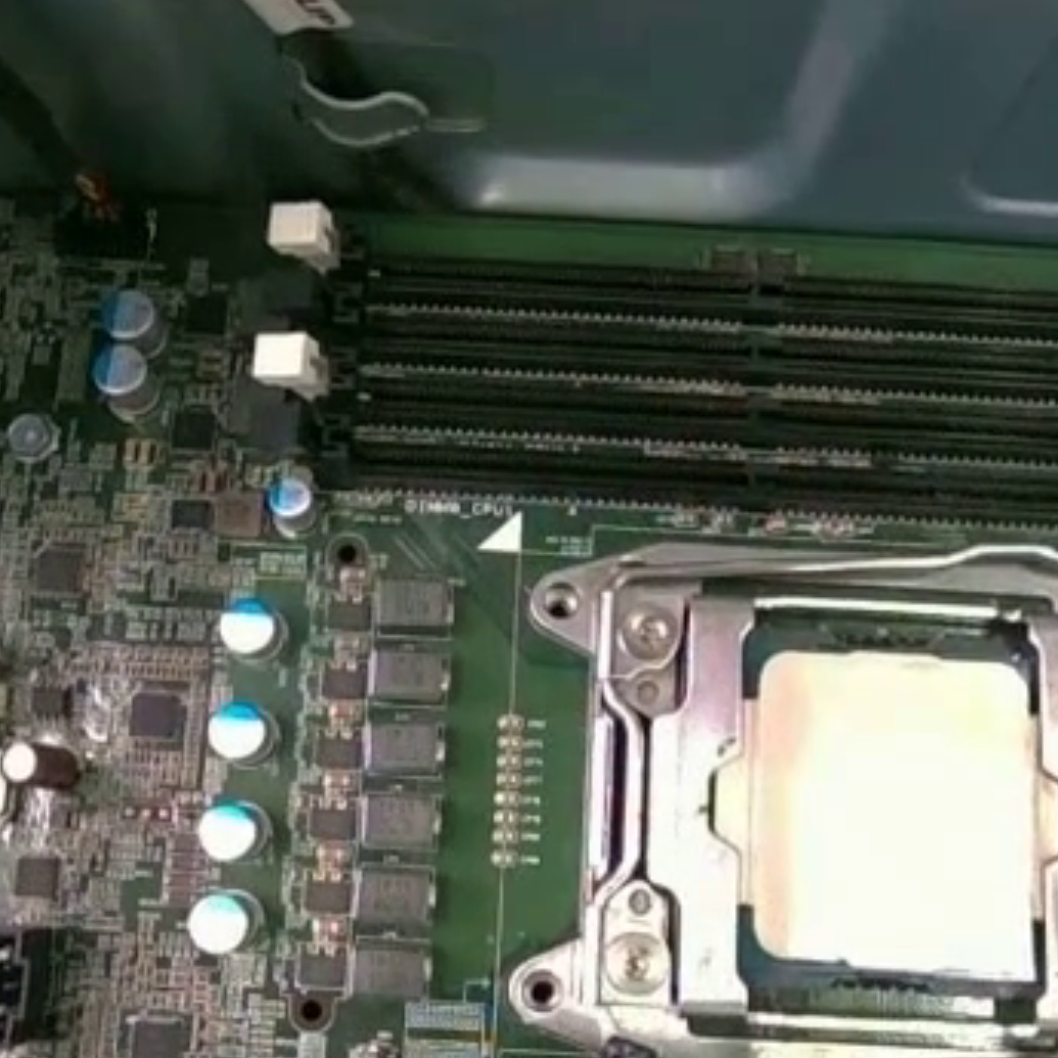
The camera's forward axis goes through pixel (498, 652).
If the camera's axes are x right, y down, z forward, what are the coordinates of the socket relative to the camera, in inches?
(0.6, 0.9, 6.8)
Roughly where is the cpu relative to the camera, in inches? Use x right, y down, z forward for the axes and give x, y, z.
(2.2, 0.9, 6.6)
